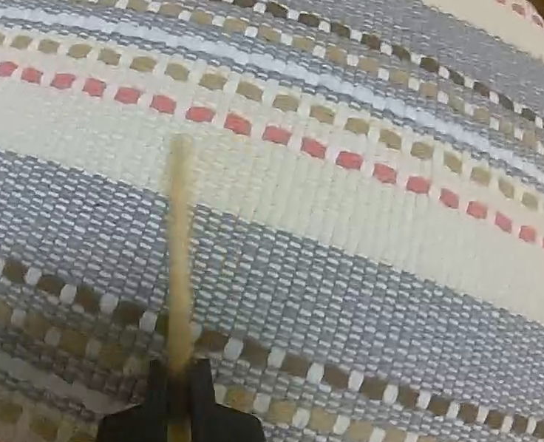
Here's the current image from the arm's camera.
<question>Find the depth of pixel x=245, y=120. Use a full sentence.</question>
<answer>Pixel x=245, y=120 appears at a camera distance of 15.6 cm.</answer>
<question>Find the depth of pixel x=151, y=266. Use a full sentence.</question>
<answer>Pixel x=151, y=266 appears at a camera distance of 13.7 cm.</answer>
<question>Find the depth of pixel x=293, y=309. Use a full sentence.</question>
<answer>Pixel x=293, y=309 appears at a camera distance of 14.0 cm.</answer>
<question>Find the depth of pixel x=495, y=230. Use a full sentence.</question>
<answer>Pixel x=495, y=230 appears at a camera distance of 16.1 cm.</answer>
